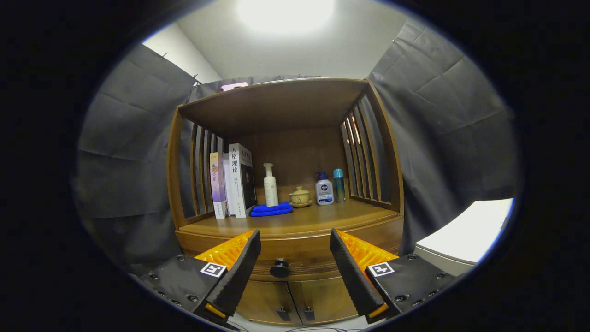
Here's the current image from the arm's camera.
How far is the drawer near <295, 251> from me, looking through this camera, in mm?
251 millimeters
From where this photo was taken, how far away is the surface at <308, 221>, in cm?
34.8 centimeters
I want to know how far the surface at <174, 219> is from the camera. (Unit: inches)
10.1 inches
